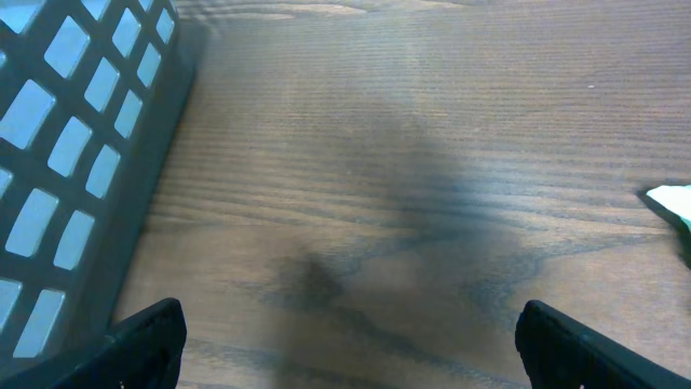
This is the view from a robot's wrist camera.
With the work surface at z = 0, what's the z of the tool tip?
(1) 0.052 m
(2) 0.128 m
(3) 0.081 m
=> 3
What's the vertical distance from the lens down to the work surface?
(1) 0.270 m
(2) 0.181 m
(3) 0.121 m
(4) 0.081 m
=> 2
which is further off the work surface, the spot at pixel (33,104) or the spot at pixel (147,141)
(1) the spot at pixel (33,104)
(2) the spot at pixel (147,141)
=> 1
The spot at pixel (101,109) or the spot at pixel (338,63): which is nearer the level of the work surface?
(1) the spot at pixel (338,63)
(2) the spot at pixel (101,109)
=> 1
